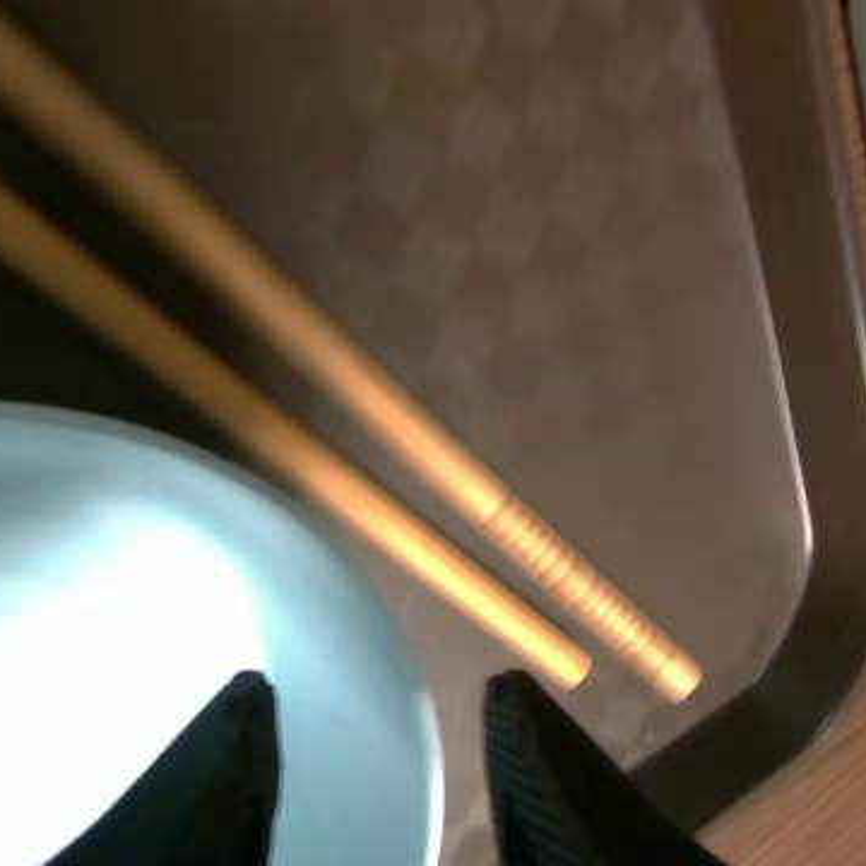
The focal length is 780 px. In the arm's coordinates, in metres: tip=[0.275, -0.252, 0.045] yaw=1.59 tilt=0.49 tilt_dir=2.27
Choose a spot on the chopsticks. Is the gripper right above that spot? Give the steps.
Chopsticks: at (321, 477)
Spot straight below the gripper: (273, 595)
Error right in the picture ≈ 0.011 m
Error up in the picture ≈ 0.018 m
Picture right, in the arm's axes = (cos(yaw), sin(yaw)) = (cos(1.59), sin(1.59)) = (-0.019, 1.000)
Picture up, in the arm's axes = (-sin(yaw), cos(yaw)) = (-1.000, -0.019)
Move = error right × picture right + error up × picture up = 0.011 × (-0.019, 1.000) + 0.018 × (-1.000, -0.019) = (-0.018, 0.011) m
New position = tip + move = (0.275, -0.252) + (-0.018, 0.011) = (0.257, -0.241) m
Length of the move = √((-0.018)² + 0.011²) = 0.021 m
Lined up (within 0.02 m)? 0.021 ≥ 0.02, so no
